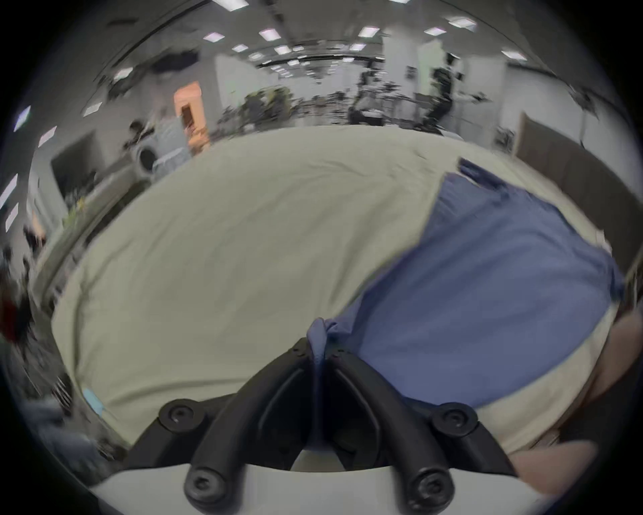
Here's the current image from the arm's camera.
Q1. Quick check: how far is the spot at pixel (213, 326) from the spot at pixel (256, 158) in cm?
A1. 44.1 cm

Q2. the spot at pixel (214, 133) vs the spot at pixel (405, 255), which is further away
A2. The spot at pixel (214, 133)

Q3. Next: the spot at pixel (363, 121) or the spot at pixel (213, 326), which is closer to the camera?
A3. The spot at pixel (213, 326)

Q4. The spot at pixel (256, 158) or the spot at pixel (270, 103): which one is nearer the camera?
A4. The spot at pixel (256, 158)

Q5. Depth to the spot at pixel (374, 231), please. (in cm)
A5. 18.6 cm

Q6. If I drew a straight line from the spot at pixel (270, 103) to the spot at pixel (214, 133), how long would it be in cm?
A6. 218.0 cm

